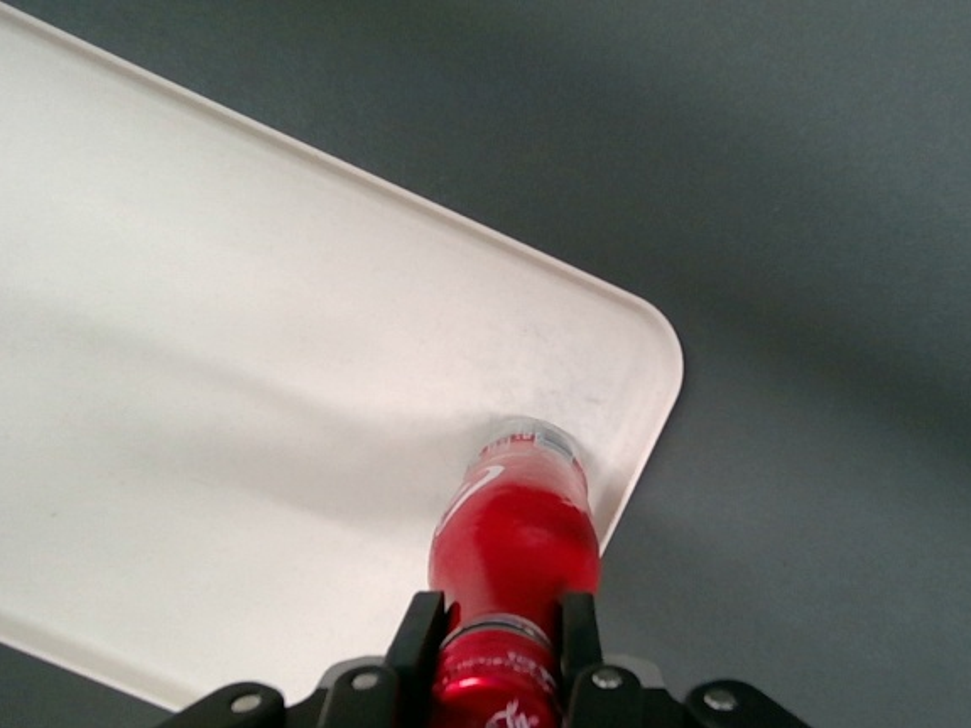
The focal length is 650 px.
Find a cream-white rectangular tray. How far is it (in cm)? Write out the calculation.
Location: (259, 353)
Edge pixels: (109, 682), (347, 165)
Span in pixels = √((347 − 109)² + (682 − 165)²) = 569 px
Physical span ≈ 26.8 cm
Depth = focal length × physical span ÷ span in pixels = 650 × 26.8 ÷ 569 = 30.6 cm
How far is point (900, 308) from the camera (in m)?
0.302
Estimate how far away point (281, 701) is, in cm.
10.5
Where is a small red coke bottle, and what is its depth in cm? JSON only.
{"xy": [514, 539], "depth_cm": 16.9}
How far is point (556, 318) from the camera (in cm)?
29.6
